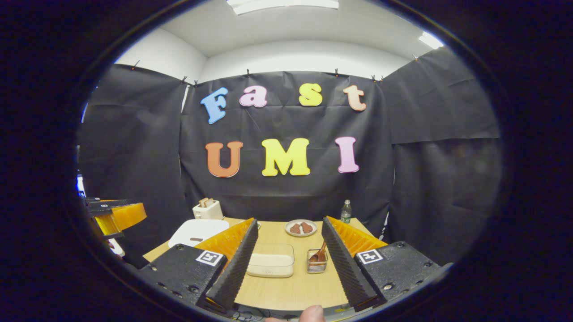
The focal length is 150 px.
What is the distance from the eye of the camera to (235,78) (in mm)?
1083

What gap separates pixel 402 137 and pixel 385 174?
41.7cm

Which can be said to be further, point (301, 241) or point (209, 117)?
point (209, 117)

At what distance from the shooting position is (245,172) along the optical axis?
109.0 centimetres

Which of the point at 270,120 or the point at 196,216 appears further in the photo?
the point at 270,120

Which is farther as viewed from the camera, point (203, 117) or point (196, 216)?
point (203, 117)

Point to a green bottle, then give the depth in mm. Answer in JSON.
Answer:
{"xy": [345, 211], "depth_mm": 760}

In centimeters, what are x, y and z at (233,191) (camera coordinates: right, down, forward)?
(-43.6, 25.0, 107.7)

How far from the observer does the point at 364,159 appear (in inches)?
42.71

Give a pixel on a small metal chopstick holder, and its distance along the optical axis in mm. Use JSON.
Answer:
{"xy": [316, 265], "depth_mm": 436}

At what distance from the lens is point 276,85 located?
1.107 meters

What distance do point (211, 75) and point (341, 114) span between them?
1.413 meters

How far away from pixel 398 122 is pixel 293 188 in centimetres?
117.1

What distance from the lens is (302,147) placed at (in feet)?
3.629

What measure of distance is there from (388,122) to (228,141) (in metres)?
1.477

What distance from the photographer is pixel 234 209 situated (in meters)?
1.068

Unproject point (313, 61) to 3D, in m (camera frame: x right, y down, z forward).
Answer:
(0.271, -1.244, 1.146)

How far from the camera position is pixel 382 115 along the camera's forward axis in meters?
1.090

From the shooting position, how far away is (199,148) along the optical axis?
1048 millimetres
